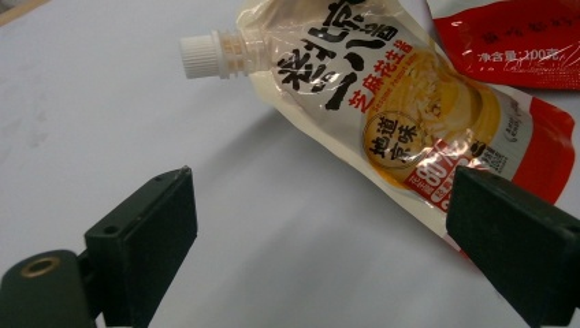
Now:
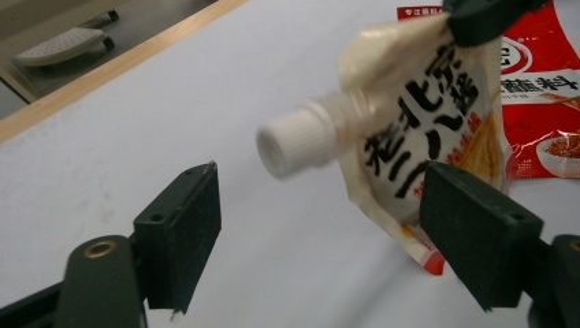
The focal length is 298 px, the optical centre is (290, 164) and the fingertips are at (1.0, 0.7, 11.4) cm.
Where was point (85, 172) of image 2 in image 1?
[20, 92]
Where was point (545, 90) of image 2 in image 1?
out of view
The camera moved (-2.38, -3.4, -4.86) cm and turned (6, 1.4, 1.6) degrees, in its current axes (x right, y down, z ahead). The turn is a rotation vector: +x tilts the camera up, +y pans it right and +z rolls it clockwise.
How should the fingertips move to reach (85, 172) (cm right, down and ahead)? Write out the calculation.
In image 1: (20, 92)
Lens distortion: small
Corrected for the turn = (20, 92) rotated by (-6, -1.4, -1.6) degrees = (10, 131)
Shift in x = 10 - 85 = -75 px
Pixels from centre = 10 - 290 = -280 px
Depth = (focal length * move right - pixels from centre * move ahead) / shift = (298 * (-2.38) - (-280) * (-4.86)) / (-75) = (-709.24 - 1360.8) / (-75) = -2070.04 / (-75) = 27.6 cm
Right of the camera ≈ -19.2 cm
Down from the camera ≈ 0.8 cm
From the fingertips = (right, down, depth) - fingertips = (-19.2, 0.8, 27.6) - (1.0, 0.7, 11.4) = (-20.2, 0.1, 16.2) cm
If I closed now, would that point be between the fingertips? no
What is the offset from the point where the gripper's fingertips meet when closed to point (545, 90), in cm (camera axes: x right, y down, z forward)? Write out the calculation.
In image 1: out of view, so can't triangulate
Depth by eye ≈ 24.7 cm
Right of the camera ≈ 21.4 cm
Down from the camera ≈ -6.1 cm
From the fingertips = (right, down, depth) - fingertips = (21.4, -6.1, 24.7) - (1.0, 0.7, 11.4) = (20.4, -6.8, 13.3) cm
If I closed now, would that point be between the fingertips? no
